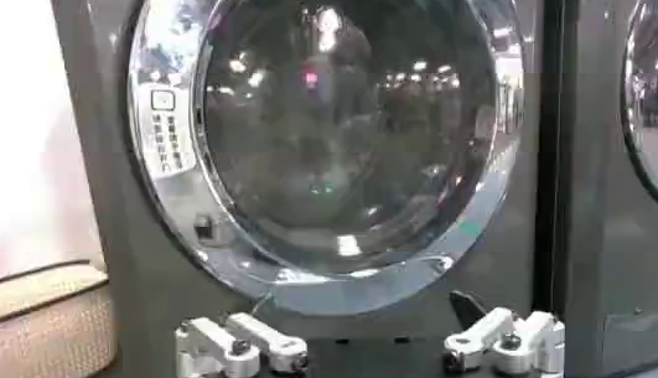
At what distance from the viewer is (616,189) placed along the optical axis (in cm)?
72.0

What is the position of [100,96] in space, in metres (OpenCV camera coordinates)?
(-0.276, -0.112, 0.513)

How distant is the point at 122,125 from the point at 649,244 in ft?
3.070

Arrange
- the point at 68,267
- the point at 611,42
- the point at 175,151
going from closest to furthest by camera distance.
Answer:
the point at 175,151
the point at 611,42
the point at 68,267

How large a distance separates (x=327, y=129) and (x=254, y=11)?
182mm

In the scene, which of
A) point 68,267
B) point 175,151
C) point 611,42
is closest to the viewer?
point 175,151

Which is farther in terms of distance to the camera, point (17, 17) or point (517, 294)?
point (17, 17)

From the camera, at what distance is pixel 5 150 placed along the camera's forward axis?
4.107ft

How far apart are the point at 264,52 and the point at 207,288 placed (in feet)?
1.067

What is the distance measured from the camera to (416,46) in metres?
0.601

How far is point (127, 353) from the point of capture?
0.558 metres

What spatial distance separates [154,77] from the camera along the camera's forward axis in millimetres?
462

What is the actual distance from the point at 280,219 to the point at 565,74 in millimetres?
532

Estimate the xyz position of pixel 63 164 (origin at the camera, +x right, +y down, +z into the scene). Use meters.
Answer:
(-0.827, -0.076, 1.313)

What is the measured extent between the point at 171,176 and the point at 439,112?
399 mm

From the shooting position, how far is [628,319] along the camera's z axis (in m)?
0.779

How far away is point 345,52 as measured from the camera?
1.938 ft

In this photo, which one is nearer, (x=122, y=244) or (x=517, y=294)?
(x=122, y=244)

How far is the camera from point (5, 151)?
125.2 centimetres

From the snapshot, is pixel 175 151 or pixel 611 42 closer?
pixel 175 151

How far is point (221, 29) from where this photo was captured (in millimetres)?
501

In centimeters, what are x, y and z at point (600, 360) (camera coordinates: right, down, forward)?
(54.4, 34.3, 77.4)

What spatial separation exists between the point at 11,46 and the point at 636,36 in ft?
5.027
